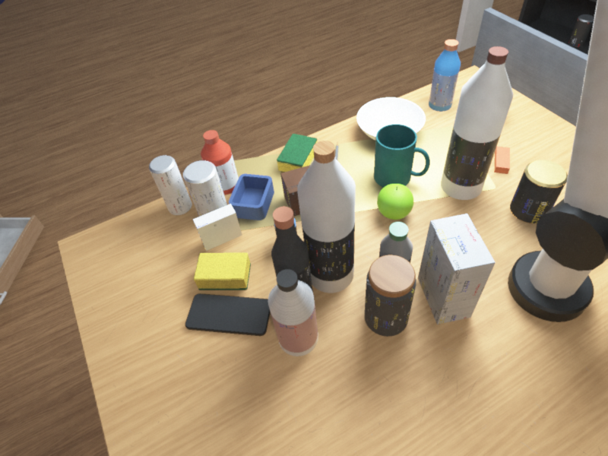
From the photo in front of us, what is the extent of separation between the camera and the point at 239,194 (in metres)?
0.969

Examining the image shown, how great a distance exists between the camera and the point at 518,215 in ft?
2.898

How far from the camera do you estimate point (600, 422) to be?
25.40 inches

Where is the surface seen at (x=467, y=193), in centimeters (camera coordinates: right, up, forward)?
(34.1, 7.2, 92.2)

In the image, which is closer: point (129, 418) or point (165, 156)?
point (129, 418)

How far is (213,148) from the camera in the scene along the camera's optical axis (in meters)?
0.917

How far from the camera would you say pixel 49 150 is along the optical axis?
7.316 feet

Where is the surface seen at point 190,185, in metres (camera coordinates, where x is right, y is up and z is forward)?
(-0.225, 0.085, 0.872)

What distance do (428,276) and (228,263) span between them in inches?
14.35

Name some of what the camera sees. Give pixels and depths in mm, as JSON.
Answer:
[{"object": "tray", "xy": [252, 194], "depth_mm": 992}, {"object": "bottle", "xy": [293, 314], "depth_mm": 642}, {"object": "box", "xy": [218, 226], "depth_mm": 872}, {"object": "can", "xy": [170, 185], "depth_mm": 901}]

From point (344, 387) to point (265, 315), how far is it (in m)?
0.187

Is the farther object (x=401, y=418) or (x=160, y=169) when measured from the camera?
(x=160, y=169)

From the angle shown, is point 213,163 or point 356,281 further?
point 213,163

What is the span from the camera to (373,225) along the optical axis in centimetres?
91.4

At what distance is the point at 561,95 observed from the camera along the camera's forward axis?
105.7 centimetres

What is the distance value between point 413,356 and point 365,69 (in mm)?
2071

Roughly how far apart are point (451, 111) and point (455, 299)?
61.2 centimetres

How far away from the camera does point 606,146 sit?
20.92 inches
